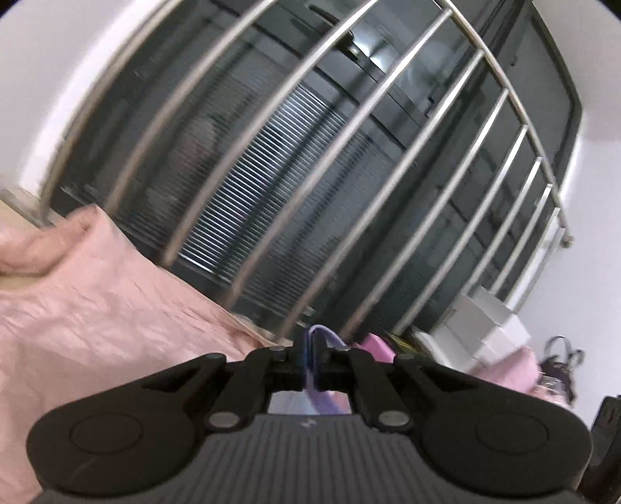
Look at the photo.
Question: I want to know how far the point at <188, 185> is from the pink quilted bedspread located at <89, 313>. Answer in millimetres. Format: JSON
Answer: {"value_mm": 283}

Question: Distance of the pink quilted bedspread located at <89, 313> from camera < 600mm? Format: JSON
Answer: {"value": true}

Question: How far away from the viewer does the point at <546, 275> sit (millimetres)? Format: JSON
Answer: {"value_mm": 830}

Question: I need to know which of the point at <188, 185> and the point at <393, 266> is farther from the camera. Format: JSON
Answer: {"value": "point at <393, 266>"}

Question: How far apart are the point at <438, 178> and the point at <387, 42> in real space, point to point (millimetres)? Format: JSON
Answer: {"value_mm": 330}

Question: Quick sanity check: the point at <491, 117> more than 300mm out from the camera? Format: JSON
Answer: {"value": true}

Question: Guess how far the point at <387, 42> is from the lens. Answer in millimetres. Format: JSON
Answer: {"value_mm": 480}

